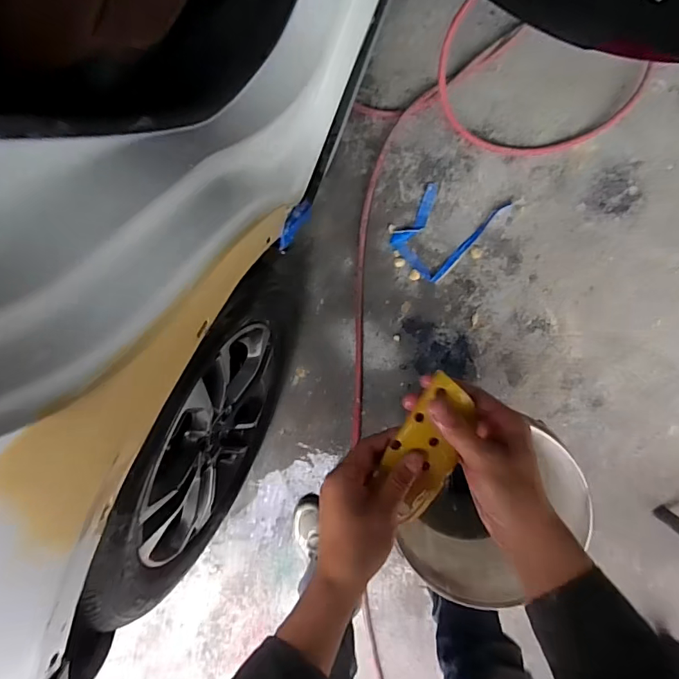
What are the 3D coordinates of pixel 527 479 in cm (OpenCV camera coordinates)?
(13.9, 10.4, 33.5)

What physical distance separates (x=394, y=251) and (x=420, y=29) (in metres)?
0.503

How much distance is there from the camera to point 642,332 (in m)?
0.984

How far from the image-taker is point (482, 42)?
104.6 centimetres

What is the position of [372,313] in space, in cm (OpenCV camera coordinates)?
(7.5, -5.8, 105.9)

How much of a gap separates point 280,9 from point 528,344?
0.787 meters

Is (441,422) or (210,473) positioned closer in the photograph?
(441,422)

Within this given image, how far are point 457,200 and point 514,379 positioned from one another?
422 mm

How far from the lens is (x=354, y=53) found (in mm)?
756

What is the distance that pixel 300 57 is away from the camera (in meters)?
0.698

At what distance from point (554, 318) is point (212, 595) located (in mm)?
1030

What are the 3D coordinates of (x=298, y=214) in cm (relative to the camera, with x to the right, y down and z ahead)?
(-6.0, -17.8, 65.8)

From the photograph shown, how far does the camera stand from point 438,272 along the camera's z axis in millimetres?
1040

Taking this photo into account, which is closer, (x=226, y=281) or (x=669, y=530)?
(x=226, y=281)

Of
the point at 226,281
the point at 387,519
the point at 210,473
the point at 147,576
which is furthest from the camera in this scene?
the point at 210,473

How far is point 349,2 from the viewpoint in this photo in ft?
2.380

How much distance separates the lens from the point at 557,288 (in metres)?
1.012

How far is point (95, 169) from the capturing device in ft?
1.401

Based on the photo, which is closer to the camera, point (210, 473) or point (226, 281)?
point (226, 281)

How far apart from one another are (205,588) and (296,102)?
107.0 centimetres

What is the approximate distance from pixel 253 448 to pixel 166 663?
23.02 inches

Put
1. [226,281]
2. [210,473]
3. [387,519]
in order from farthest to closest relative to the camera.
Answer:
[210,473], [226,281], [387,519]

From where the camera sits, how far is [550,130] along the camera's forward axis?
101.3cm
